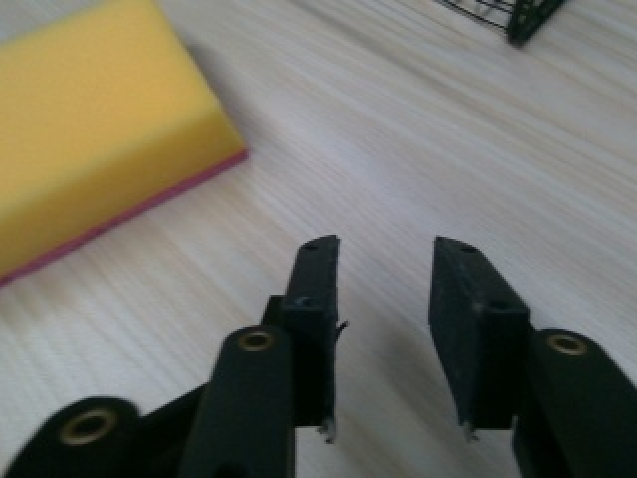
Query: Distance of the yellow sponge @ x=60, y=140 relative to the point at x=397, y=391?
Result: About 4.9 in, straight-line.
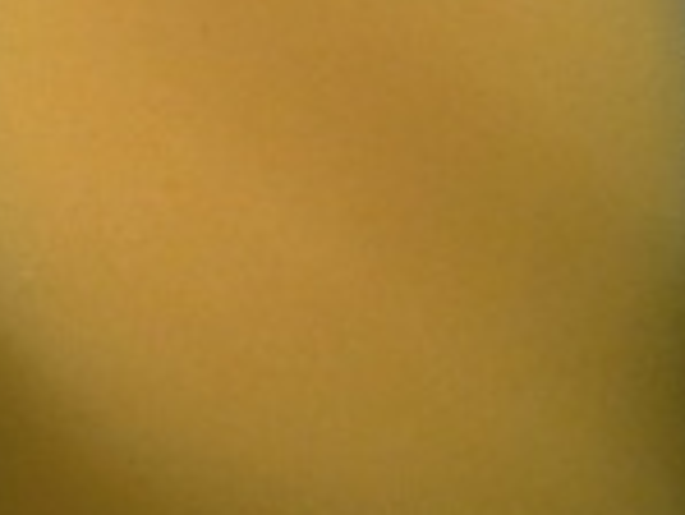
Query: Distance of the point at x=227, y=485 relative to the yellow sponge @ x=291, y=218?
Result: About 0.9 in, straight-line.
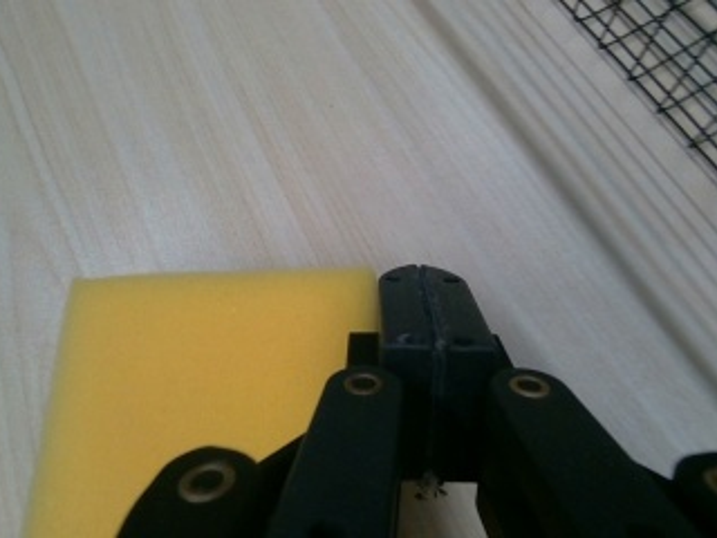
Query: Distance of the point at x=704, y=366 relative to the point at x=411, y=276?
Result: About 3.1 in, straight-line.
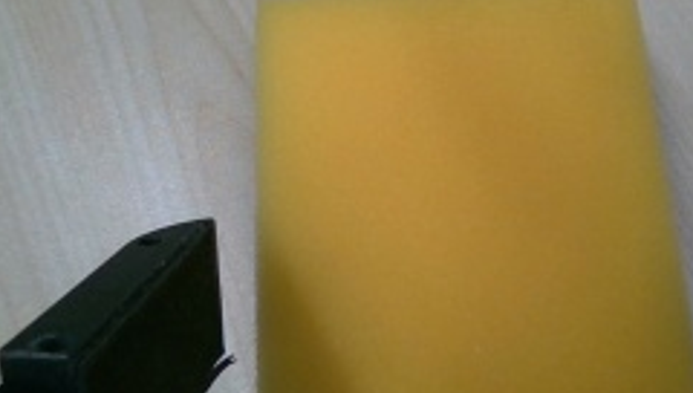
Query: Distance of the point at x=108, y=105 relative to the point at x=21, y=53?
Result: About 1.1 in, straight-line.
